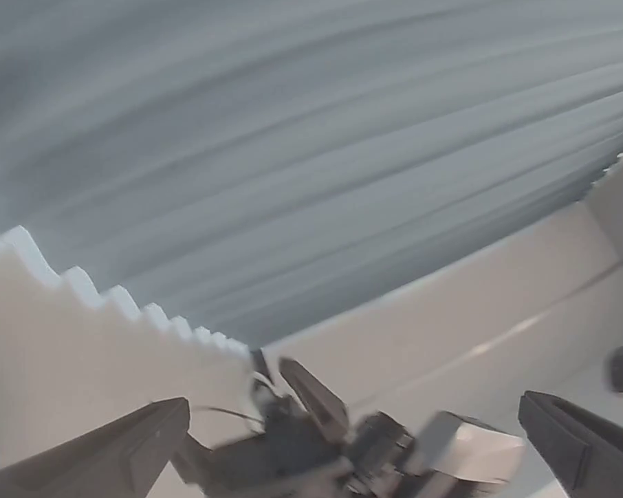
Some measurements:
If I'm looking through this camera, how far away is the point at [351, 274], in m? 1.68 m.
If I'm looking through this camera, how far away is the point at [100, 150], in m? 0.60 m.
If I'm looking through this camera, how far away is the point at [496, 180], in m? 1.29 m.
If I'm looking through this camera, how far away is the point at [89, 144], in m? 0.60 m.
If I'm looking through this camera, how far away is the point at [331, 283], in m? 1.69 m.
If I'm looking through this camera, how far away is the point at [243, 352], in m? 2.23 m.
